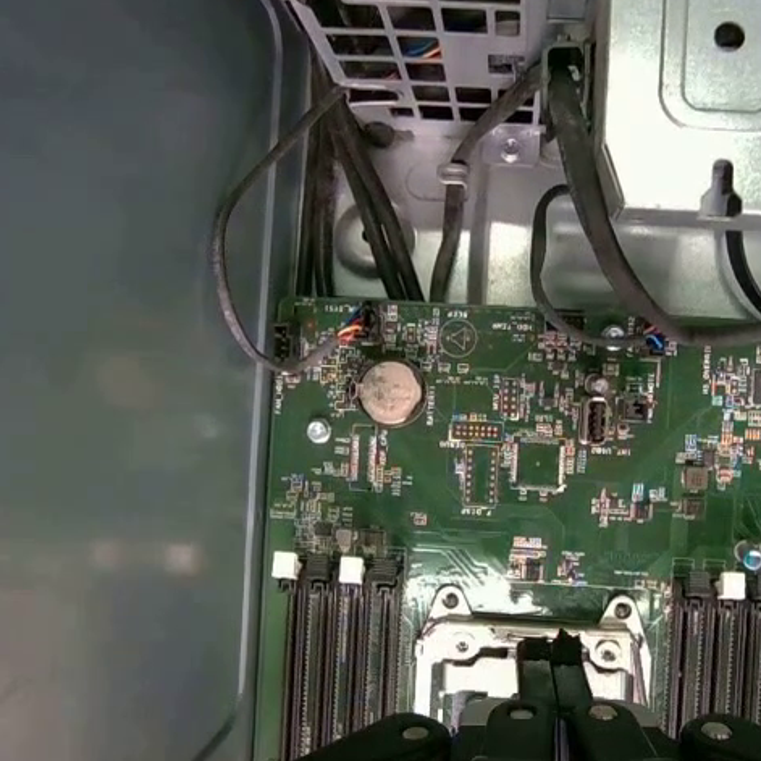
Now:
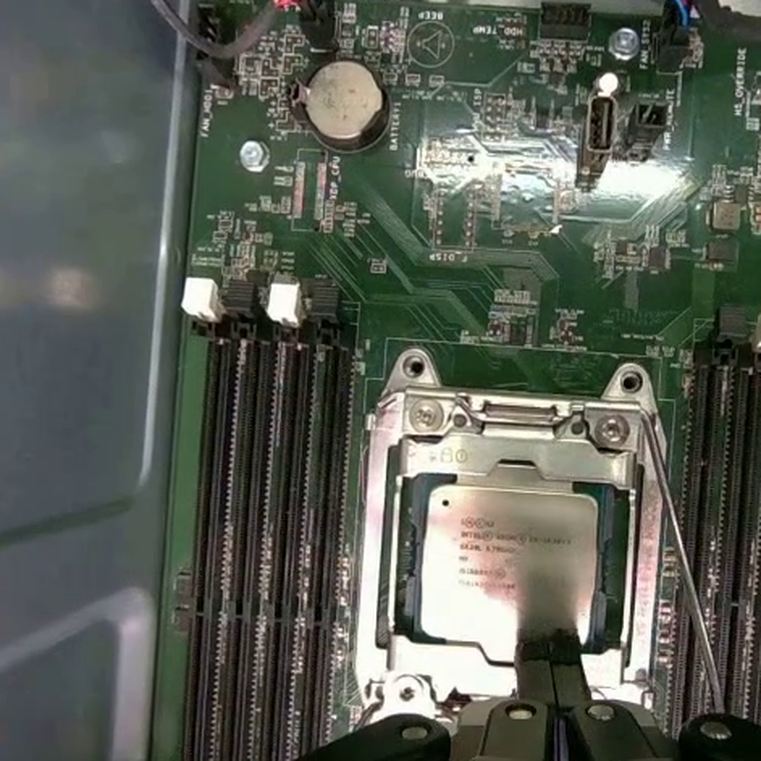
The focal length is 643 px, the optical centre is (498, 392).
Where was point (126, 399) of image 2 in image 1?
[228, 644]
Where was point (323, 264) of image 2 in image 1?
[376, 517]
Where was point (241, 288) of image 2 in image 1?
[318, 561]
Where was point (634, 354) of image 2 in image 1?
[625, 587]
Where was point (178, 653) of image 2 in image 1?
out of view
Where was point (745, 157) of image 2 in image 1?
[711, 427]
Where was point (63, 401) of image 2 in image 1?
[192, 675]
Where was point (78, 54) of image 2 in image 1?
[199, 416]
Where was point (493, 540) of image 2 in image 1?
hidden
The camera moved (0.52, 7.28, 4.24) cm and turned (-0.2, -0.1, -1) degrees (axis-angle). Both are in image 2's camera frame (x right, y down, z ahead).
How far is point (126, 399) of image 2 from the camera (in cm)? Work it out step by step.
Same point in image 1: (228, 644)
Lens distortion: small
With the camera's turn undone = (228, 644) rotated by (0.2, 0.1, 1) degrees = (225, 637)
Shift in y = 637 - 399 = 238 px
Pixels from centre = 637 - 392 = 245 px
Depth = (focal length × move down - pixels from centre × move ahead) / shift = (643 × 7.28 - 245 × 4.24) / 238 = (4681.04 - 1038.8) / 238 = 3642.24 / 238 = 15.3 cm
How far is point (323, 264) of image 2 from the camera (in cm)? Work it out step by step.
Same point in image 1: (376, 517)
Lens distortion: small
With the camera's turn undone = (376, 517) rotated by (0.2, 0.1, 1) degrees = (375, 512)
Shift in y = 512 - 264 = 248 px
Pixels from centre = 512 - 392 = 120 px
Depth = (focal length × move down - pixels from centre × move ahead) / shift = (643 × 7.28 - 120 × 4.24) / 248 = (4681.04 - 508.8) / 248 = 4172.24 / 248 = 16.8 cm
